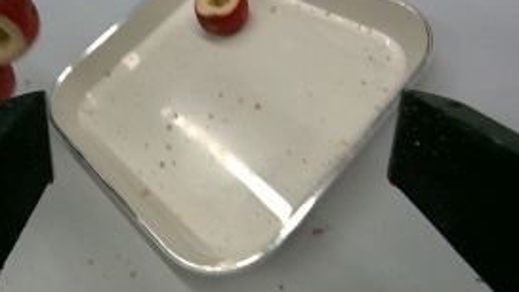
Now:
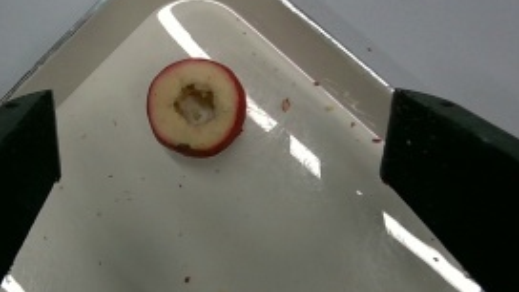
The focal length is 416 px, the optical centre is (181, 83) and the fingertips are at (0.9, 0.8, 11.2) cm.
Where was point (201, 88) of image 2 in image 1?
out of view
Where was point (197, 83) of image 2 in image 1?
out of view
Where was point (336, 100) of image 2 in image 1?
[302, 2]
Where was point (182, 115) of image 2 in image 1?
[211, 5]
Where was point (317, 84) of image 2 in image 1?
out of view
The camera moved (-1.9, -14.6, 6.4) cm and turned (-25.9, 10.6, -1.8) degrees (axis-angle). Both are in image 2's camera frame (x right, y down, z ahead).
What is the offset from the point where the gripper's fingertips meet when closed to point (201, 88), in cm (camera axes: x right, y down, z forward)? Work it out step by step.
In image 1: out of view, so can't triangulate
Depth by eye ≈ 12.0 cm
Right of the camera = (x − centre x) × depth / focal length = (201 − 181) × 12.0 / 416 = 0.6 cm
Down from the camera = (y − centre y) × depth / focal length = (88 − 83) × 12.0 / 416 = 0.1 cm
From the fingertips = (right, down, depth) − fingertips = (0.6, 0.1, 12.0) − (0.9, 0.8, 11.2) = (-0.3, -0.7, 0.8) cm
Between the fingers? maybe
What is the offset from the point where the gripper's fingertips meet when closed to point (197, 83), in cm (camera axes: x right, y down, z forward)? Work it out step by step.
In image 1: out of view, so can't triangulate
Depth by eye ≈ 11.9 cm
Right of the camera = (x − centre x) × depth / focal length = (197 − 181) × 11.9 / 416 = 0.5 cm
Down from the camera = (y − centre y) × depth / focal length = (83 − 83) × 11.9 / 416 = 0.0 cm
From the fingertips = (right, down, depth) − fingertips = (0.5, 0.0, 11.9) − (0.9, 0.8, 11.2) = (-0.4, -0.8, 0.7) cm
Between the fingers? maybe
